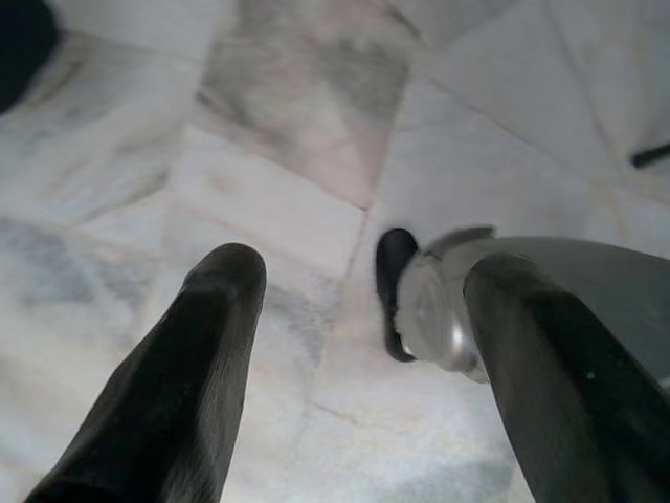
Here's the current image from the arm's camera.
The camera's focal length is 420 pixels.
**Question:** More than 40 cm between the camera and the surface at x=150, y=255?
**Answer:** yes

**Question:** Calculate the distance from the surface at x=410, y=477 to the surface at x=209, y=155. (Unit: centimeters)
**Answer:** Somewhere around 56.4 cm.

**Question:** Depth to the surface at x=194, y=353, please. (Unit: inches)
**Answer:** I'd estimate 2.4 in.

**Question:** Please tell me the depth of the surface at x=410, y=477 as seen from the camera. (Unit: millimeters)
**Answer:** Looks like 621 mm.

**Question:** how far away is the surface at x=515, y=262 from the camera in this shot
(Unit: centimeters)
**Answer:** The surface at x=515, y=262 sits about 9.4 cm away.

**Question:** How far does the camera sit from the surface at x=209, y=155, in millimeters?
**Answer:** Approximately 632 mm.

